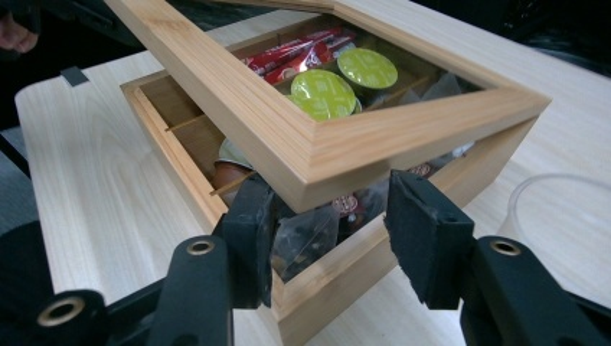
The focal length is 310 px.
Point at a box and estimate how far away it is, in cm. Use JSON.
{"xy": [238, 104], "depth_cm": 11.0}
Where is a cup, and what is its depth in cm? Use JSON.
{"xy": [558, 212], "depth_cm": 16.9}
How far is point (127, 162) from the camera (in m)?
0.30
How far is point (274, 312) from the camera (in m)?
0.13
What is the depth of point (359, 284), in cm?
18.6
